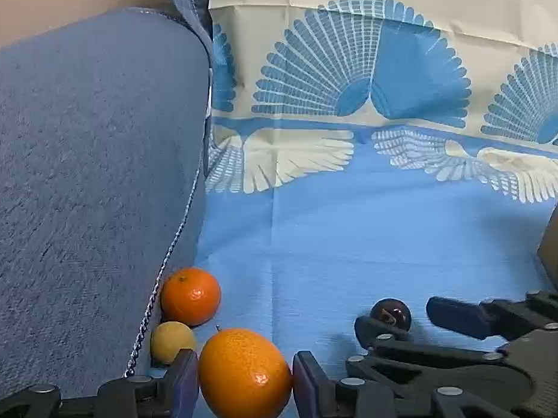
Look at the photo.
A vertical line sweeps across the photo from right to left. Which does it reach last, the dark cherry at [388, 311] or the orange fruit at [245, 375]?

The orange fruit.

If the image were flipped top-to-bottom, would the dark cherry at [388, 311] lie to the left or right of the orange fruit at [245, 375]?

Right.

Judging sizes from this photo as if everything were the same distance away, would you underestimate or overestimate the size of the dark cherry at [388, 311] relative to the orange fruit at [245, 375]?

Underestimate.

